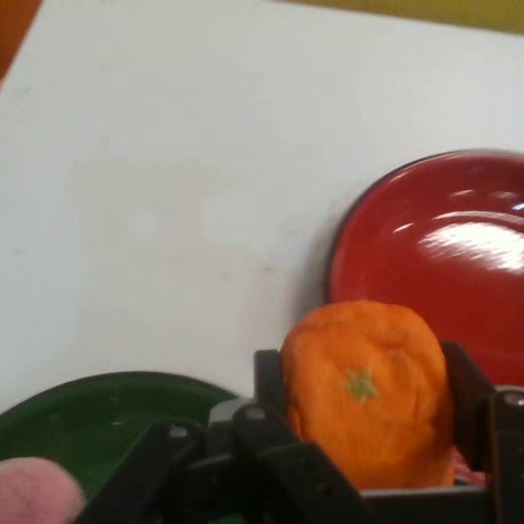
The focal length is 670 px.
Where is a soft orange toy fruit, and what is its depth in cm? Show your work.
Pixel: (364, 374)
Opposite edges: (289, 404), (448, 388)
Size in the image = √((448 - 289)² + (404 - 388)²) = 160 px
Real size ≈ 3.8 cm
Depth = focal length · real size / size in the image = 670 · 3.8 / 160 = 15.9 cm
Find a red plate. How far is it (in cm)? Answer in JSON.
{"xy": [474, 239], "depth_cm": 46.5}
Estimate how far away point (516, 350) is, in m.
0.422
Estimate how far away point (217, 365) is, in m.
0.404
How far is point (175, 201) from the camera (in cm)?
46.9
